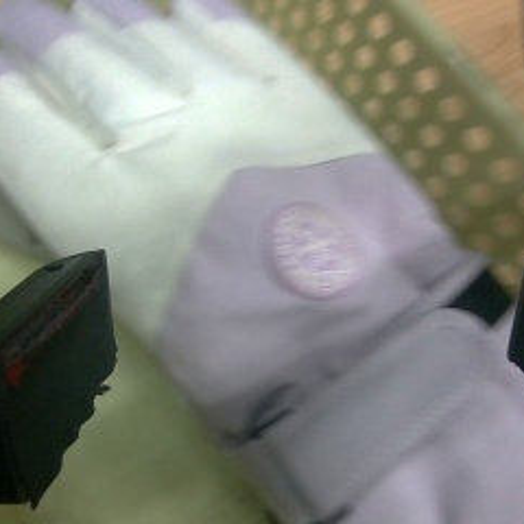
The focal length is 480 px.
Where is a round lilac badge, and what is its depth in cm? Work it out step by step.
Position in the image: (313, 249)
Opposite edges: (278, 215), (347, 284)
Size in pixels = √((347 - 278)² + (284 - 215)²) = 98 px
Actual size ≈ 2.7 cm
Distance from the camera = focal length × actual size / size in pixels = 480 × 2.7 / 98 = 13.2 cm
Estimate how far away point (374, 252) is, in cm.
14.1
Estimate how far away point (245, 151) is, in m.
0.141
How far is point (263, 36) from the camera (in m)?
0.175
